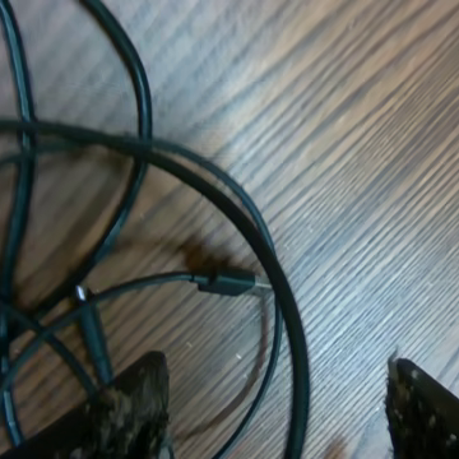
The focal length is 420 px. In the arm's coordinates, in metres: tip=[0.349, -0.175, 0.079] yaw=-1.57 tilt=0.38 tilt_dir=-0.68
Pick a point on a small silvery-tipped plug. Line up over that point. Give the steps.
Small silvery-tipped plug: at (239, 283)
Going straight down, the gripper lands at: (235, 280)
Offset right in the image ≈ 0.001 m
Offset up in the image ≈ -0.001 m
Image right, in the arm's axes = (cos(yaw), sin(yaw)) = (cos(-1.57), sin(-1.57)) = (0.001, -1.000)
Image up, in the arm's axes = (-sin(yaw), cos(yaw)) = (1.000, 0.001)
Move = offset right × image right + offset up × image up = 0.001 × (0.001, -1.000) + (-0.001) × (1.000, 0.001) = (-0.001, -0.001) m
Target = tip + move = (0.349, -0.175) + (-0.001, -0.001) = (0.348, -0.176) m
Distance to move = √((-0.001)² + (-0.001)²) = 0.001 m
Lined up already (within 0.02 m)? 0.001 < 0.02, so yes
